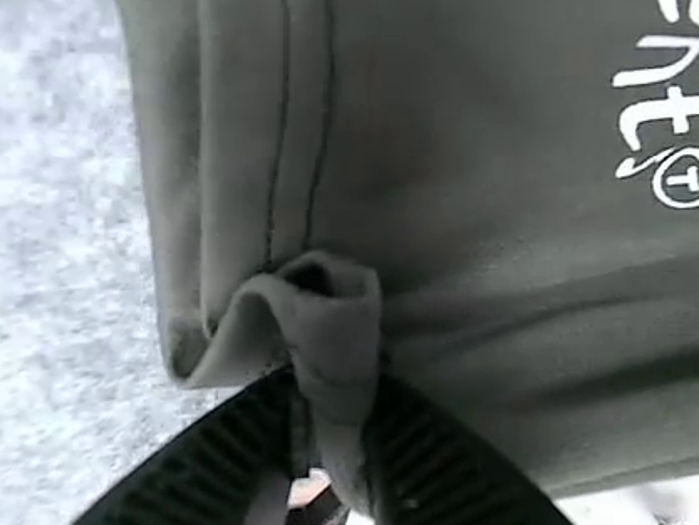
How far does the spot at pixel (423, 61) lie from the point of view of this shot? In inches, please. 4.2in
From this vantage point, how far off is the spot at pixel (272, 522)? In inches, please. 4.3in
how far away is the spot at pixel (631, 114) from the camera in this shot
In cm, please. 12.3cm
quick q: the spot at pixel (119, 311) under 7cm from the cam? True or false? false
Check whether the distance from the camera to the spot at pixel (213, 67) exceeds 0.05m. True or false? true
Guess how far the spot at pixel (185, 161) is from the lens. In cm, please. 10.7cm
